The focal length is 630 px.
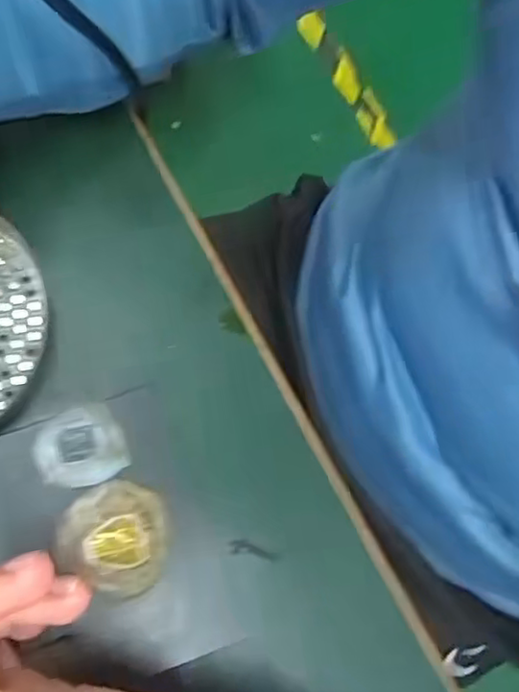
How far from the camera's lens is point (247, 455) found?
29.7cm

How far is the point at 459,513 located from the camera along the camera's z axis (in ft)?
1.29

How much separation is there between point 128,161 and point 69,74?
0.06 metres

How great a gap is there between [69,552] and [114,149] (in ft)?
0.63

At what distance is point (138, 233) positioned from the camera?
11.94 inches

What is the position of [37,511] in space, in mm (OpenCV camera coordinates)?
(-87, 64, 227)

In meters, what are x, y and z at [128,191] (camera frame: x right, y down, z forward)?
(-0.067, -0.075, 0.304)

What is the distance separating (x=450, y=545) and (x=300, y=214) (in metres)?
0.27

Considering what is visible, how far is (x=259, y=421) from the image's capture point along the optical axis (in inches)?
12.17

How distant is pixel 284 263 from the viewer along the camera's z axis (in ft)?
1.66

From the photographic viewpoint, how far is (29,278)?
10.38 inches

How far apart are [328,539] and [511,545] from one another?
15.3 centimetres

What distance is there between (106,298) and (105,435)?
0.08m

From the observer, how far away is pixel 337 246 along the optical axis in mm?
436

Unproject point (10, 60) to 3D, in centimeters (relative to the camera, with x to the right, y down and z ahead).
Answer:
(-9.4, -10.6, 22.4)

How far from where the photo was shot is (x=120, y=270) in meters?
0.30

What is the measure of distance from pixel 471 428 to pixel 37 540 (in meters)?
0.24

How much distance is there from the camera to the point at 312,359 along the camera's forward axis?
423 mm
